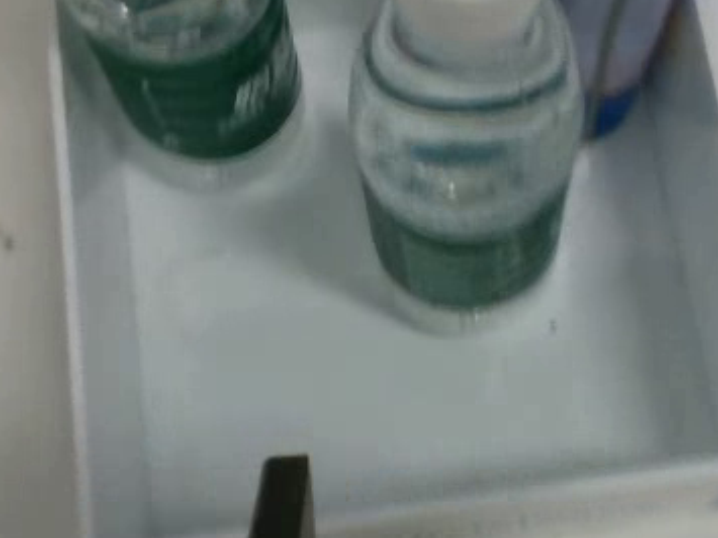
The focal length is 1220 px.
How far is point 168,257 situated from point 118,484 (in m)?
0.096

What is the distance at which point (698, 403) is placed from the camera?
394 millimetres

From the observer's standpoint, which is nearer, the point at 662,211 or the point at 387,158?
the point at 387,158

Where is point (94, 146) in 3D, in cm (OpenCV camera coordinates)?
(-8.4, -3.9, 39.4)

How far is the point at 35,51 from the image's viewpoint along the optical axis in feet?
1.504

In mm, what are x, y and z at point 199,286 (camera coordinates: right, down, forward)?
(-55, 6, 419)

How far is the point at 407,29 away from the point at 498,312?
0.145 meters

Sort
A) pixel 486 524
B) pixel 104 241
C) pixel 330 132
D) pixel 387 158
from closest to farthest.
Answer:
pixel 387 158 < pixel 486 524 < pixel 104 241 < pixel 330 132

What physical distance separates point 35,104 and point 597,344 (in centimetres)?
21.8

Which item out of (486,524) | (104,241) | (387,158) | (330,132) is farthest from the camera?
(330,132)

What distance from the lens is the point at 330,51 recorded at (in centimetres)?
44.8

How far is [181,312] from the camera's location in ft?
1.364

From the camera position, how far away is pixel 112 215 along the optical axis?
0.407 metres

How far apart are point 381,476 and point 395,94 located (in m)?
0.157

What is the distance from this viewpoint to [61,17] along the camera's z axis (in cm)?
36.7

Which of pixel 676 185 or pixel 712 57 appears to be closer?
pixel 712 57

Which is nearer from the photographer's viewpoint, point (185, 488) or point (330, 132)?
point (185, 488)

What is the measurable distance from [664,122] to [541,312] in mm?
75

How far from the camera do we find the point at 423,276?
353 mm

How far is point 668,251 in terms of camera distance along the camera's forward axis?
1.359ft

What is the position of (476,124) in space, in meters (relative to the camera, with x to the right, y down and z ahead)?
(0.026, -0.033, 0.278)

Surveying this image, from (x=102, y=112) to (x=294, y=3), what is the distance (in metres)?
0.078

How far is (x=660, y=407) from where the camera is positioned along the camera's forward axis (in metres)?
0.396
